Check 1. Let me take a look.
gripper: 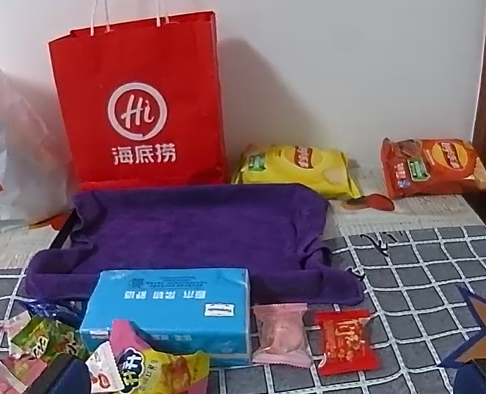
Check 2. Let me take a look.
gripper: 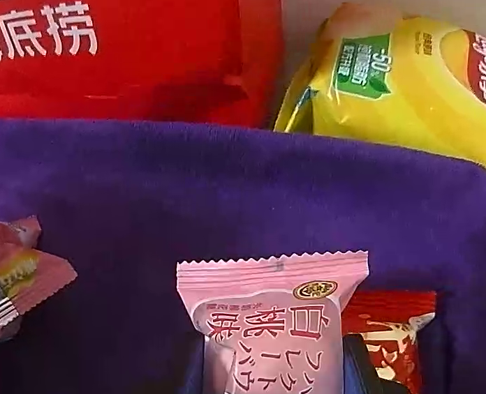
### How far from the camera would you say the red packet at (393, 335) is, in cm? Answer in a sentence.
By my estimate, the red packet at (393, 335) is 14.2 centimeters from the camera.

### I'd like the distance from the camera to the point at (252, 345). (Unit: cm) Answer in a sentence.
The point at (252, 345) has a depth from the camera of 10.6 centimeters.

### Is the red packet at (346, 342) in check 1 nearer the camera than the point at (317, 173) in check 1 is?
yes

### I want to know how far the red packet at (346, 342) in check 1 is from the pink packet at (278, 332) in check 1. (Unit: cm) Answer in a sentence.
The direct distance between the red packet at (346, 342) in check 1 and the pink packet at (278, 332) in check 1 works out to 6.6 centimeters.

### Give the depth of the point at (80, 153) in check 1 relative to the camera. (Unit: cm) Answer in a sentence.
From the lens, the point at (80, 153) in check 1 is about 60.5 centimeters away.

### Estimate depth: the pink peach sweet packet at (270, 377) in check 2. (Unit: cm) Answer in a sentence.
From where the picture was taken, the pink peach sweet packet at (270, 377) in check 2 is about 10.1 centimeters away.

